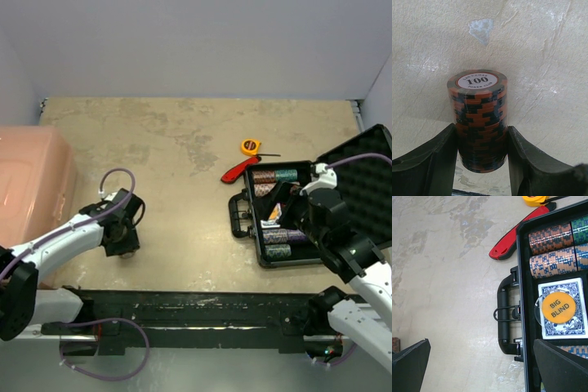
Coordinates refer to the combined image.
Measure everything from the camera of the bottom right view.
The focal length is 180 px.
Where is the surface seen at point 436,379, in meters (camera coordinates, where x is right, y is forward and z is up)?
(-0.117, 0.391, -0.189)

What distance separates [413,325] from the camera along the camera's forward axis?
0.471 meters

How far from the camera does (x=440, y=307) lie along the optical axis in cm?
44.0

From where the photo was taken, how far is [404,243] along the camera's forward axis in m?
0.593

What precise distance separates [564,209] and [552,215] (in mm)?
19

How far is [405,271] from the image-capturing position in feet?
1.798

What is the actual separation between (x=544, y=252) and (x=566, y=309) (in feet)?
0.347

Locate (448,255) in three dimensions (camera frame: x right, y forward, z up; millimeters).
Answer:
(-109, 474, 102)

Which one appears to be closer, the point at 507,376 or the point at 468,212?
the point at 507,376

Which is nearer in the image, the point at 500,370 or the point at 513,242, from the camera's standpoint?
the point at 500,370

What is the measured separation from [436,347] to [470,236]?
27.9 centimetres

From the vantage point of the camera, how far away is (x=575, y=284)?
28.0 centimetres

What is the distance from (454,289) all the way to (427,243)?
0.640ft

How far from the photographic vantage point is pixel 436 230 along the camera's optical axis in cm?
52.7

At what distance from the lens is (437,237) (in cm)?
51.5

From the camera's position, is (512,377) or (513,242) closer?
(512,377)

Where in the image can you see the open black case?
(522, 257)

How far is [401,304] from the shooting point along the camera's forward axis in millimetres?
520
